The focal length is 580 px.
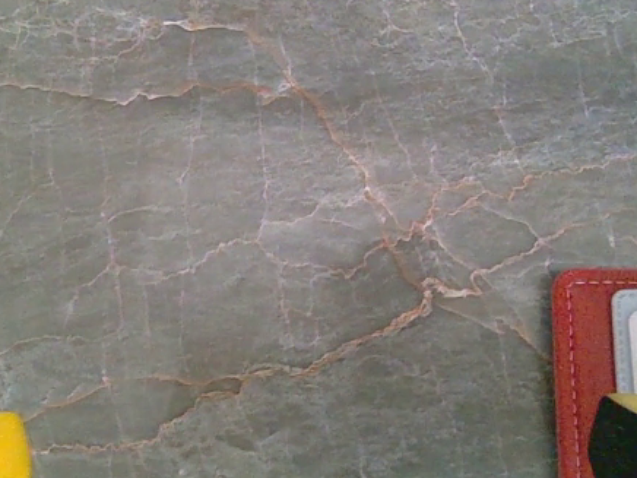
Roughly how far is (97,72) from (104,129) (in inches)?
0.67

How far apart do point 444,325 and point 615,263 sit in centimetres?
4.4

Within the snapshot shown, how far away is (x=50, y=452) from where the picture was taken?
0.505ft

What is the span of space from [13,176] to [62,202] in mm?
17

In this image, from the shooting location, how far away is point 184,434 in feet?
0.495

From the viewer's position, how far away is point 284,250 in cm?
15.2

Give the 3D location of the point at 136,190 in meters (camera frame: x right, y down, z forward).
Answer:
(-0.050, -0.013, 0.157)

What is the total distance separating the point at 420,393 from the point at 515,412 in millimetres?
23

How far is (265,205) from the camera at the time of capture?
0.153 metres

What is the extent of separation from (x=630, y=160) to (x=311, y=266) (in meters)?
0.084

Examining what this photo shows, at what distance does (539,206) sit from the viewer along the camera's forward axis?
0.146 metres

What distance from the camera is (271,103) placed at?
0.155m

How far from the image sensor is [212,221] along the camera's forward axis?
0.154 metres

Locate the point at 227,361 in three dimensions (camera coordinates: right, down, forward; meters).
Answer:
(-0.024, 0.032, 0.151)

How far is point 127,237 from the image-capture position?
15.6 centimetres

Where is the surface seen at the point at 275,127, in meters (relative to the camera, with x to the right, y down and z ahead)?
(-0.012, -0.030, 0.154)

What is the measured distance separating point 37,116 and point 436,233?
117 mm

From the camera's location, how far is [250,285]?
15.2 cm
